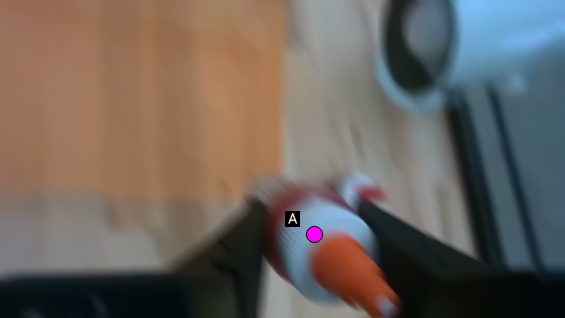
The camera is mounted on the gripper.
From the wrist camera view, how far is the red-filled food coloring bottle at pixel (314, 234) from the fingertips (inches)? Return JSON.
{"value_in": 1.1}
